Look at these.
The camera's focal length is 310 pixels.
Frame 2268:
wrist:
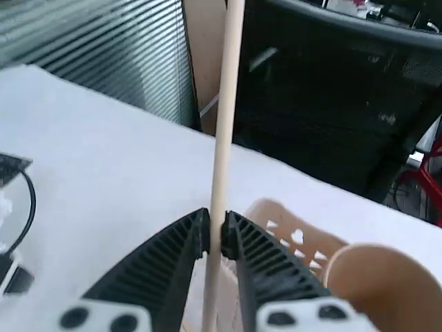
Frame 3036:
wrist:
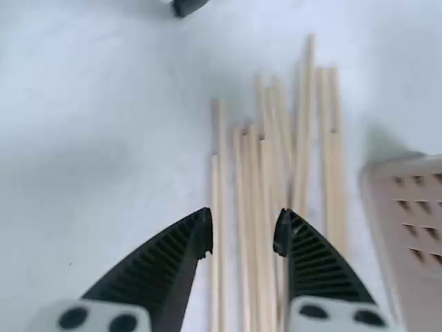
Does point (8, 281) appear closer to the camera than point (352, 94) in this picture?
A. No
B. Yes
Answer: B
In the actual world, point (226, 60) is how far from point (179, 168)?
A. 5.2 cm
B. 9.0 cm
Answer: B
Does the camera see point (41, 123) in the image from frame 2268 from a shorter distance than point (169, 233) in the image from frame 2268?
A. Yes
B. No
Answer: B
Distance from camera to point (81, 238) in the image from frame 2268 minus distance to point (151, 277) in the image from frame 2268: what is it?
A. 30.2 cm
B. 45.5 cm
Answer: A
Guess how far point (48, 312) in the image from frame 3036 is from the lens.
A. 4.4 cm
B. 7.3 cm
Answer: B
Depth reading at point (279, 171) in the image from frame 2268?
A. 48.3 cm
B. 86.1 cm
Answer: A
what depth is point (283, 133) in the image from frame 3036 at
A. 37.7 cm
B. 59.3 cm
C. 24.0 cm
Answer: C
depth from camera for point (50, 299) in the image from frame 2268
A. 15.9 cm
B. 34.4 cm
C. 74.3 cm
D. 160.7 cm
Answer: B
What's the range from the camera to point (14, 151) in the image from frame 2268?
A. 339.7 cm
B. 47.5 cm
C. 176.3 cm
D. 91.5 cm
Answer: B
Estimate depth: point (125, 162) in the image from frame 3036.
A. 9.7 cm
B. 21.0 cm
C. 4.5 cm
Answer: B
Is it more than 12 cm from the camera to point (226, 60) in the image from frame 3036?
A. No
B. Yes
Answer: B
